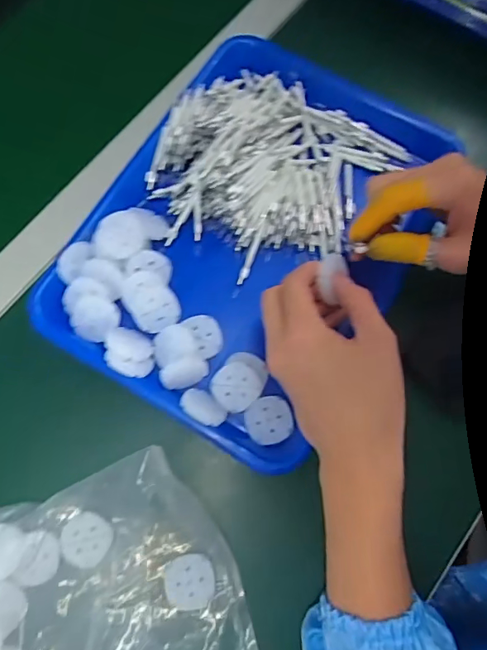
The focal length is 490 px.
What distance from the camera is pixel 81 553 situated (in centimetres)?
35.0

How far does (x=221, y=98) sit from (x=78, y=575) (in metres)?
0.397

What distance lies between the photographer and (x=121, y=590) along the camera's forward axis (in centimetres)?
35.7

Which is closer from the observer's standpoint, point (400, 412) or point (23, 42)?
point (400, 412)

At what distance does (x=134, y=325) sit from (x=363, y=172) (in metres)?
0.246

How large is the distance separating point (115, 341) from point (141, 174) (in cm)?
15.4

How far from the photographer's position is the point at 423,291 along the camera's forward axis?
1.333ft

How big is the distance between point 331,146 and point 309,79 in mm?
65

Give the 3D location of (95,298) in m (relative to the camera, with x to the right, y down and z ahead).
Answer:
(-0.117, -0.021, 0.385)

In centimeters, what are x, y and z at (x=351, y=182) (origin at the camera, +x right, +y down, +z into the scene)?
(9.8, -12.8, 43.7)

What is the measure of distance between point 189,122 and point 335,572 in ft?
1.180

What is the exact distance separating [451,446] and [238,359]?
0.192 meters

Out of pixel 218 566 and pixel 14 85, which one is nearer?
pixel 218 566

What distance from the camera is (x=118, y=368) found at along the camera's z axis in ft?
1.194

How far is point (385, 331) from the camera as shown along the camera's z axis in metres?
0.318

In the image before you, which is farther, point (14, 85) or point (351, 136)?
point (14, 85)

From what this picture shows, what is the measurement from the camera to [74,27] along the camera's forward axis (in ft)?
2.335

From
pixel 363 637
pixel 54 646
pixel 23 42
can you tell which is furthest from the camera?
pixel 23 42

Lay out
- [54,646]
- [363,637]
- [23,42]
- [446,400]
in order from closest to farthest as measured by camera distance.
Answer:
[363,637]
[54,646]
[446,400]
[23,42]

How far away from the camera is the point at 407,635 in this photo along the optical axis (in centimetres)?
28.7

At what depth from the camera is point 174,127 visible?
417 mm

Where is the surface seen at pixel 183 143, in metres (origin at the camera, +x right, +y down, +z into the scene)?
(-0.051, -0.155, 0.417)

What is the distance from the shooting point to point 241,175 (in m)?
0.408
